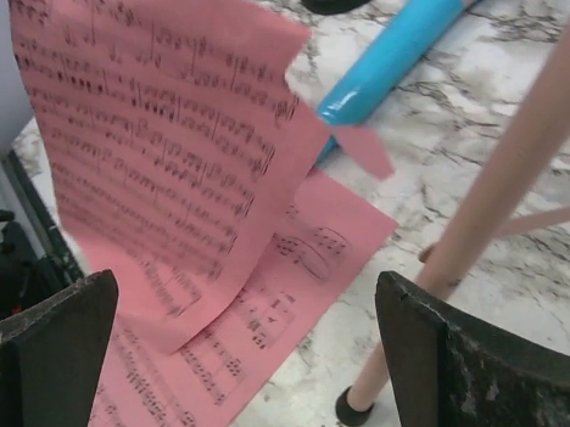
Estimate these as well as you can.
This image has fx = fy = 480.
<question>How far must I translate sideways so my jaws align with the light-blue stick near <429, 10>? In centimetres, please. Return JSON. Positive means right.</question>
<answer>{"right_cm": 12.3}</answer>
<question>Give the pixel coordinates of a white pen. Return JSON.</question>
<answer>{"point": null}</answer>
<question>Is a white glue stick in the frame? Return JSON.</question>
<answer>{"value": false}</answer>
